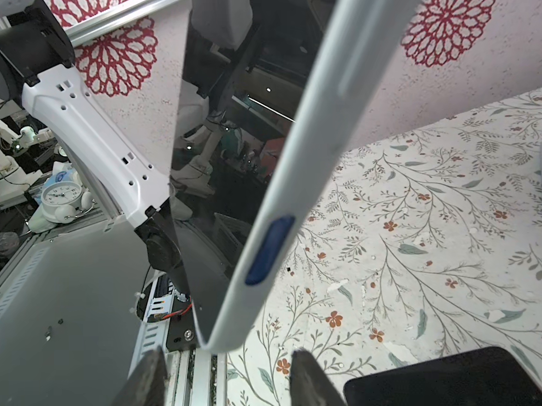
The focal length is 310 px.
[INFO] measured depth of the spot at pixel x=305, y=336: 369 mm
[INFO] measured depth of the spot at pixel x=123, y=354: 407 mm
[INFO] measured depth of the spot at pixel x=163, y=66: 589 mm
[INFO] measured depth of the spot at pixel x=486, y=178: 495 mm
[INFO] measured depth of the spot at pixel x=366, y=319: 369 mm
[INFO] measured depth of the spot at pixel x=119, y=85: 596 mm
